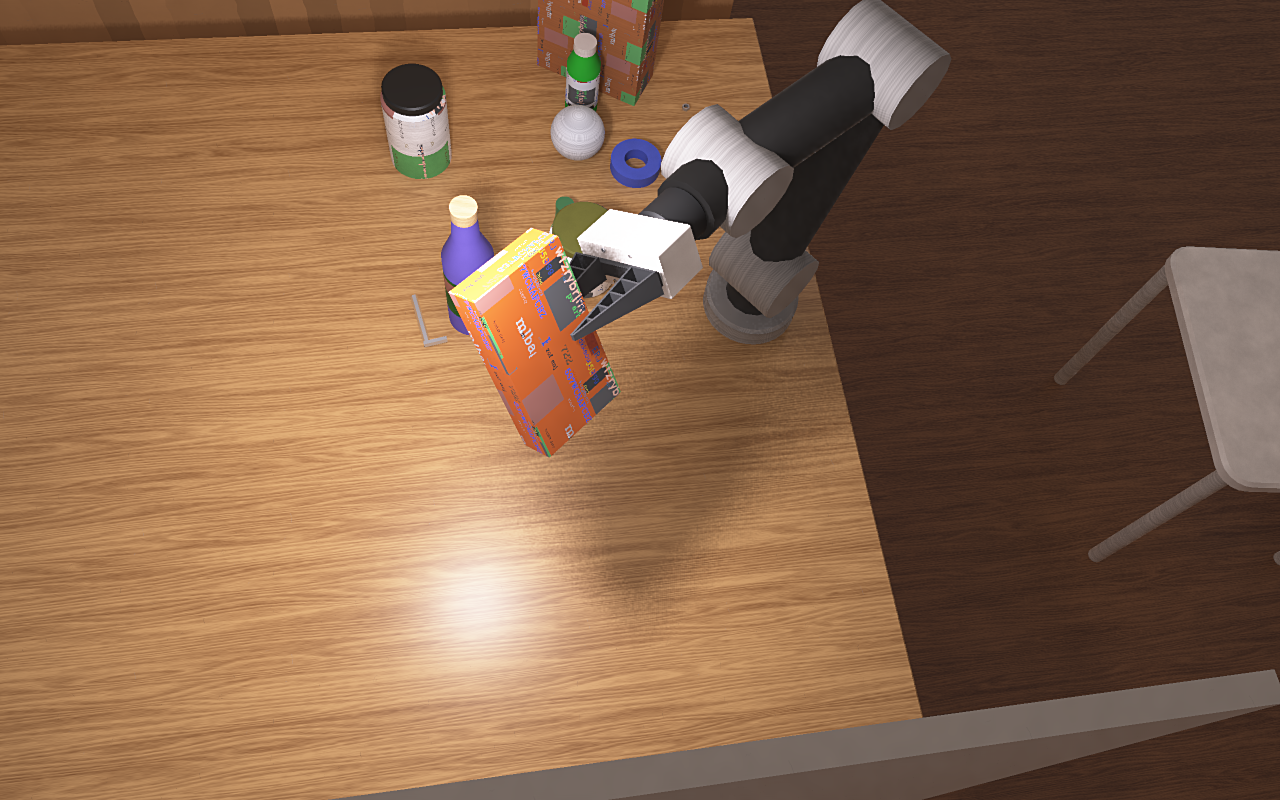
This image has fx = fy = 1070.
Determine whether the bottle near (583, 72) or the box near (536, 340) is closer to the camera.
the box

Between the spot at (1051, 492) and the hex key near (423, 326), which is at greater depth?
the spot at (1051, 492)

What distance is the spot at (569, 31) from the camera at? (in metres)
1.44 m

If I'm looking through this camera, how far away is the spot at (597, 46)? (in metres)
1.44 m

Is the spot at (1073, 138) more remote from the camera than the spot at (301, 372)? True or false?
true

